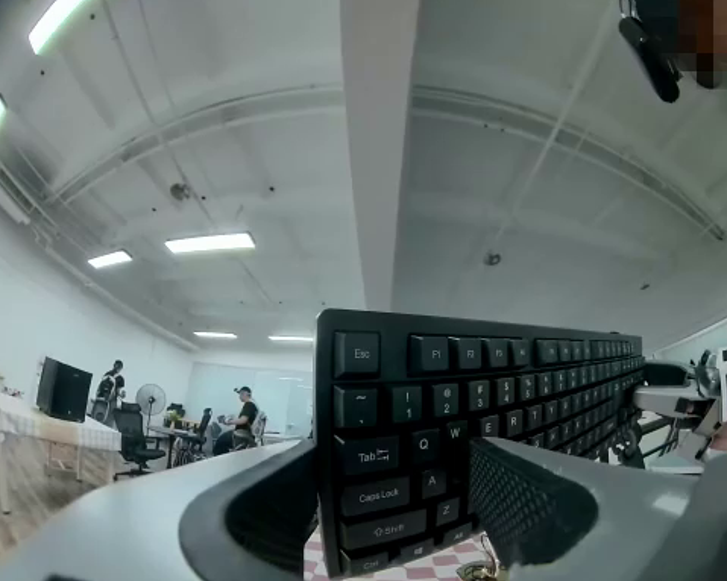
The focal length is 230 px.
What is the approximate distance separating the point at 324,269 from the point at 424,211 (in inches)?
84.12

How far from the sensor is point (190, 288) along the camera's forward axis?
5011 mm

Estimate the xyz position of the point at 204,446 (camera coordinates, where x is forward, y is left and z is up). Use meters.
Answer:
(4.064, 3.754, -3.327)

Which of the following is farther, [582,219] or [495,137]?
[582,219]

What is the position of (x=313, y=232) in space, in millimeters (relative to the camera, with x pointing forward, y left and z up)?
(3453, 748, 860)

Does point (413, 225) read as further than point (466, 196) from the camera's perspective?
Yes

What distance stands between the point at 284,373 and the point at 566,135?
22.444 ft

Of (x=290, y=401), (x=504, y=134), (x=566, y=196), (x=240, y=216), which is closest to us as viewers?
(x=504, y=134)

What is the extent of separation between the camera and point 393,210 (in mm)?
1161

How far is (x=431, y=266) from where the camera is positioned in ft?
11.742

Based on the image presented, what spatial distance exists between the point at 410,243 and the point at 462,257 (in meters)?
0.841

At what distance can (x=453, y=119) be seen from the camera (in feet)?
5.405

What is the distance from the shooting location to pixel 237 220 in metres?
3.274

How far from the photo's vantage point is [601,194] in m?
1.856

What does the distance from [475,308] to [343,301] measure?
2839 millimetres

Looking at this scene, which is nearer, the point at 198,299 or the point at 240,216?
the point at 240,216

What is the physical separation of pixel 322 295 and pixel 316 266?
1.028 m

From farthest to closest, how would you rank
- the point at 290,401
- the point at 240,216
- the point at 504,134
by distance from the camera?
the point at 290,401, the point at 240,216, the point at 504,134

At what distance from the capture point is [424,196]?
2.583m

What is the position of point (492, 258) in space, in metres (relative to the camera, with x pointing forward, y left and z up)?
(2.298, -1.401, 0.387)

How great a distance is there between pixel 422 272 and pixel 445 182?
161.7 centimetres

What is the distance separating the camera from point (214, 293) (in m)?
5.194

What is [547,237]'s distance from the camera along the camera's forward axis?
263.0 cm
